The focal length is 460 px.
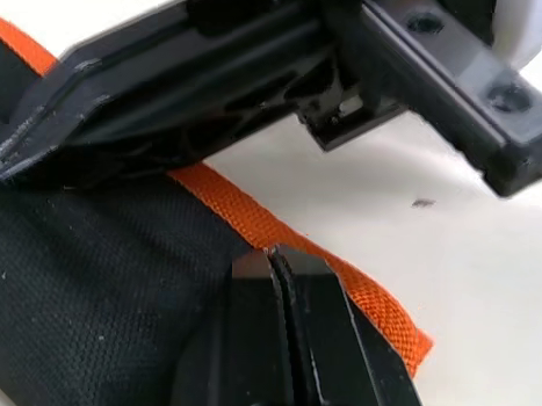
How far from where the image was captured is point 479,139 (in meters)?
0.076

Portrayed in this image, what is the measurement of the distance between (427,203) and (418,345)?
0.167ft

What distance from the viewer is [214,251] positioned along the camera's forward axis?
102 millimetres

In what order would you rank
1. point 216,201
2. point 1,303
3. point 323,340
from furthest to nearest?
point 216,201 > point 1,303 > point 323,340

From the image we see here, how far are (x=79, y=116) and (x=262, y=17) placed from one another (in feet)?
0.136

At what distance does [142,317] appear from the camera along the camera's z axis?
0.087 metres

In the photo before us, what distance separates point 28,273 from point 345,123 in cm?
8.0

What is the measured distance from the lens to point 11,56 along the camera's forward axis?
0.413ft

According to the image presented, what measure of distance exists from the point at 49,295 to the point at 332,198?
7.9 cm

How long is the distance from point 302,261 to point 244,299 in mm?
16

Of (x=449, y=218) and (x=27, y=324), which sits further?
(x=449, y=218)

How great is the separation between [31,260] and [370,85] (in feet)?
0.255

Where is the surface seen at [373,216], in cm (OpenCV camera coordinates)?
(2.8, 0.4, 13.1)

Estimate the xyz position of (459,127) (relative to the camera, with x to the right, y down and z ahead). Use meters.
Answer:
(0.031, -0.013, 0.078)

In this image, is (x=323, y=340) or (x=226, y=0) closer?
(x=323, y=340)

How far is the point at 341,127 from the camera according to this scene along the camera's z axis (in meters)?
0.116

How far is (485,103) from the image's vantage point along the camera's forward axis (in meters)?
0.076

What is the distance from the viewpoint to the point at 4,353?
81 millimetres

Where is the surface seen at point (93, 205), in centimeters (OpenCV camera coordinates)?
(-3.9, 0.1, 9.8)

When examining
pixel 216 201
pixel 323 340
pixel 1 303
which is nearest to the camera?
pixel 323 340

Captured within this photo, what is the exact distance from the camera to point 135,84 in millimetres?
86

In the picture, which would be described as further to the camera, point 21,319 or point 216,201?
point 216,201

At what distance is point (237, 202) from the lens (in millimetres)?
111
